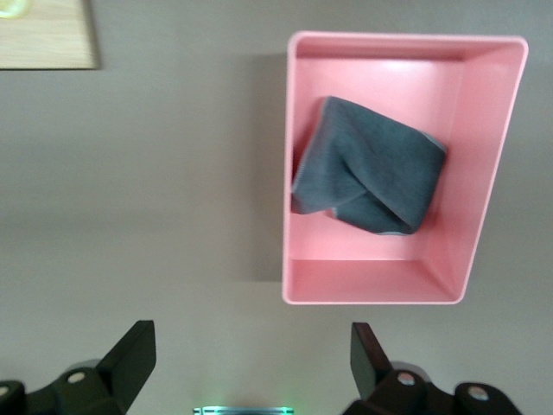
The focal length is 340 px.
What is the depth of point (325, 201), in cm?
45.9
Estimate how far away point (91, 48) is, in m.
0.411
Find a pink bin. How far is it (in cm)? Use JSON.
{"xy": [371, 282], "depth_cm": 47.8}
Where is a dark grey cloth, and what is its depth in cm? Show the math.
Pixel: (369, 165)
Edge pixels: (350, 223), (388, 118)
Size in pixels = √((388 - 350)² + (223 - 118)²) = 112 px
Actual size ≈ 15.7 cm
Distance = focal length · actual size / size in pixels = 340 · 15.7 / 112 = 47.7 cm
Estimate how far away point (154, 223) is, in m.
0.501
